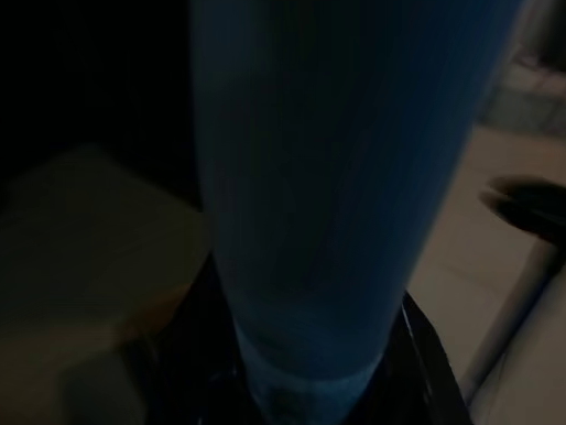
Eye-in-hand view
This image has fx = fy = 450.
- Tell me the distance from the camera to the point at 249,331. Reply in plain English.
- The camera is 6.1cm from the point at 249,331.
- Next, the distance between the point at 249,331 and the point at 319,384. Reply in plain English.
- roughly 1.2cm
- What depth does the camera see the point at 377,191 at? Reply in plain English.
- About 5.1cm.
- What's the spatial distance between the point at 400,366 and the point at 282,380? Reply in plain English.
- Estimated: 1.8cm.
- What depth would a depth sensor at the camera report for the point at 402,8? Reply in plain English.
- The point at 402,8 sits about 4.0cm away.
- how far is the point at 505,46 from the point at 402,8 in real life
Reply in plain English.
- Looks like 1.4cm.
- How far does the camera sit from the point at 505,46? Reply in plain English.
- Somewhere near 4.7cm.
